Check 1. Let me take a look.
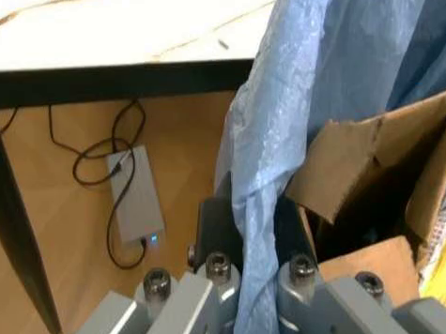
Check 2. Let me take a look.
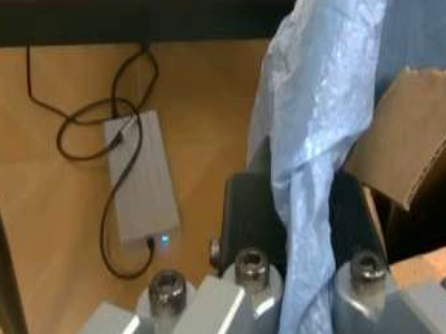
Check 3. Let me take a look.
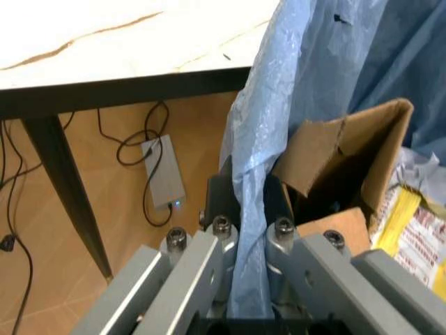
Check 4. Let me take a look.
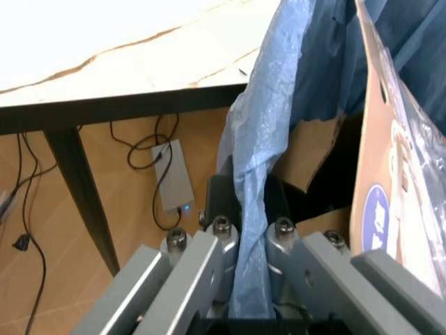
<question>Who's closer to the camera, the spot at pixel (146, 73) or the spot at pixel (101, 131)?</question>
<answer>the spot at pixel (146, 73)</answer>
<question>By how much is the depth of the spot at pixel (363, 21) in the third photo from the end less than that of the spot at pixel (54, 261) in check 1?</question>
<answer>0.780 m</answer>
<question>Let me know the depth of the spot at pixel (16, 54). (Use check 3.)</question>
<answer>around 0.218 m</answer>
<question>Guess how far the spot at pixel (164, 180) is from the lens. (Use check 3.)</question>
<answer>around 0.972 m</answer>
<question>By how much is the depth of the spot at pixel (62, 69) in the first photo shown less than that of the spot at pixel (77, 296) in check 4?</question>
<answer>0.598 m</answer>
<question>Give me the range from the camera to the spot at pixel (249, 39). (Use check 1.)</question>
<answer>around 0.262 m</answer>
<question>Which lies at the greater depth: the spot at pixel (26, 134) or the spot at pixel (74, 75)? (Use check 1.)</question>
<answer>the spot at pixel (26, 134)</answer>
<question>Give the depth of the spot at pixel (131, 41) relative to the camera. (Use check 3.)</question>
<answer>around 0.244 m</answer>
